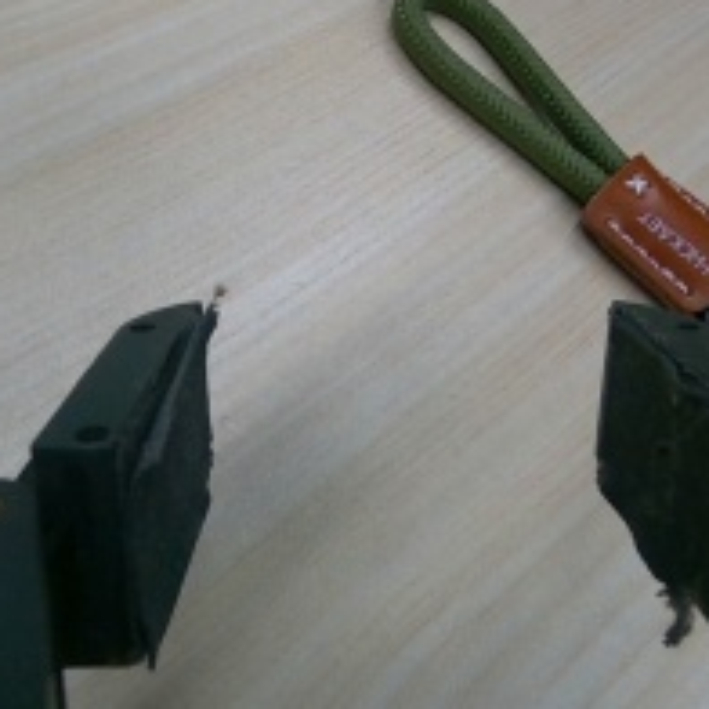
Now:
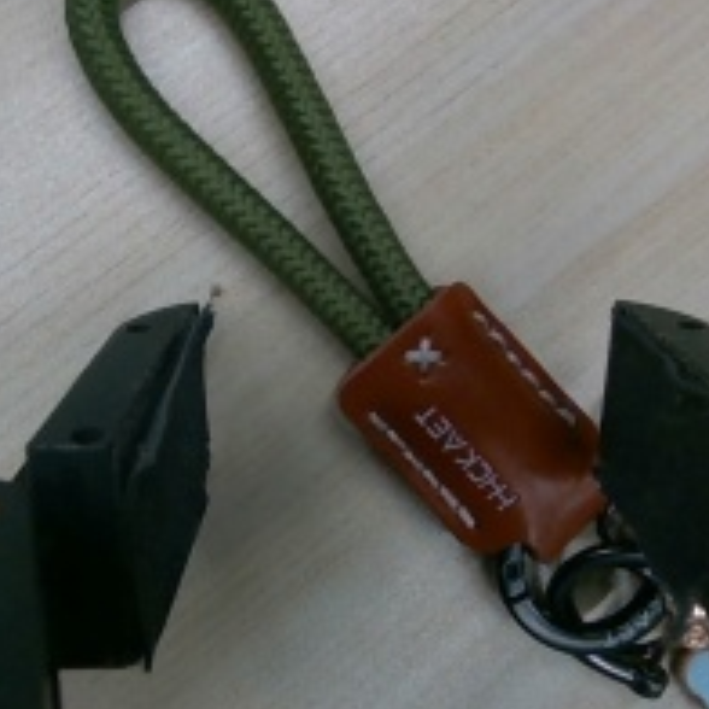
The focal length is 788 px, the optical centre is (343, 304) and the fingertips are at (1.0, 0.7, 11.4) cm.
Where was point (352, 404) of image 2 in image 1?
[595, 215]
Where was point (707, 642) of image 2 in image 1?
out of view
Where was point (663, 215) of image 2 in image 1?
out of view
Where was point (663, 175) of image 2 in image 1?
out of view
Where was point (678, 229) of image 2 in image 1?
out of view
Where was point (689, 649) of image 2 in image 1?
out of view
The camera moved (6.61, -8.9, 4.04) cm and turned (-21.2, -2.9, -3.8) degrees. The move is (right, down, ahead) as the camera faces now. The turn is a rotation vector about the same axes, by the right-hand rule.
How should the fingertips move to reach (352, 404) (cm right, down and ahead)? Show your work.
In image 1: (595, 215)
Lens distortion: small
Without the rotation = (595, 215) rotated by (21.2, 2.9, 3.8) degrees = (690, -92)
Parallax in y = -92 − 404 = -496 px
Pixels from centre = -92 − 304 = -396 px
Depth = (focal length × move down − pixels from centre × move ahead) ÷ parallax = (788 × (-8.9) − (-396) × 4.04) ÷ (-496) = (-7013.2 − (-1599.84)) ÷ (-496) = -5413.36 ÷ (-496) = 10.9 cm
Right of the camera = (x − centre x) × depth ÷ focal length = (352 − 343) × 10.9 ÷ 788 = 0.1 cm
Down from the camera = (y − centre y) × depth ÷ focal length = (404 − 304) × 10.9 ÷ 788 = 1.4 cm
From the fingertips = (right, down, depth) − fingertips = (0.1, 1.4, 10.9) − (1.0, 0.7, 11.4) = (-0.9, 0.7, -0.5) cm
Between the fingers? yes
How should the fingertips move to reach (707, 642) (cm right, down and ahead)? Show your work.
In image 1: out of view, so can't triangulate
Estimated depth ≈ 12.1 cm
Right of the camera = (x − centre x) × depth ÷ focal length = (707 − 343) × 12.1 ÷ 788 = 5.6 cm
Down from the camera = (y − centre y) × depth ÷ focal length = (642 − 304) × 12.1 ÷ 788 = 5.2 cm
From the fingertips = (right, down, depth) − fingertips = (5.6, 5.2, 12.1) − (1.0, 0.7, 11.4) = (4.6, 4.5, 0.7) cm
Between the fingers? no
